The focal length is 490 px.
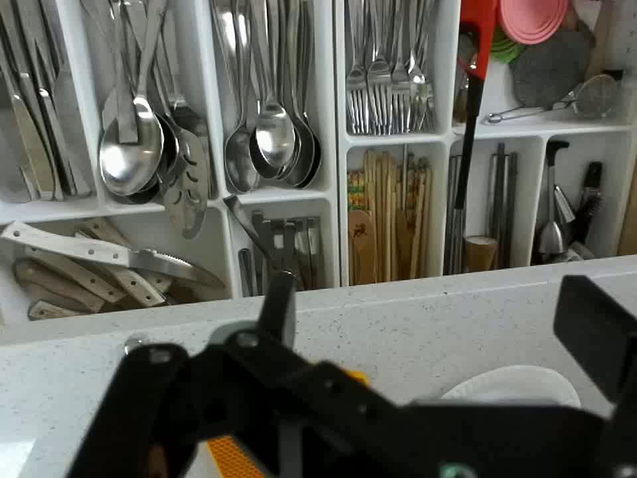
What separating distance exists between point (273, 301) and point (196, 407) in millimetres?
36

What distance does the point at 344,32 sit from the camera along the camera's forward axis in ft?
1.575

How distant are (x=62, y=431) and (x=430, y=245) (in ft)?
1.441

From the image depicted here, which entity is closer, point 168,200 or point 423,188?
point 168,200

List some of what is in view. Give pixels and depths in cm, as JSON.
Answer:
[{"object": "drawer", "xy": [304, 133], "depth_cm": 52.7}]

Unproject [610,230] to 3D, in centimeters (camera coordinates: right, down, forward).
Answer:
(38.6, -1.1, 63.3)

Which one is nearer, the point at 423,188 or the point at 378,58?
the point at 378,58

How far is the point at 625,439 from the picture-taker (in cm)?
7.4

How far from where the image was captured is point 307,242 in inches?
23.37

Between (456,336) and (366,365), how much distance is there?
94 millimetres

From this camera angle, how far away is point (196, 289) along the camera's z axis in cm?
59.1

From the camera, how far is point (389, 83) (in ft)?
1.726

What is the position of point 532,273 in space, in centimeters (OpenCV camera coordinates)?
(22.0, 3.6, 49.5)

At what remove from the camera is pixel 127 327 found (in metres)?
0.435

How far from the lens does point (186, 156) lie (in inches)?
20.02

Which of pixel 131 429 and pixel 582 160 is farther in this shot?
pixel 582 160

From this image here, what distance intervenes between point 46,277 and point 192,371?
0.517m

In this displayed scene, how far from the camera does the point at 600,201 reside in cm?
63.2
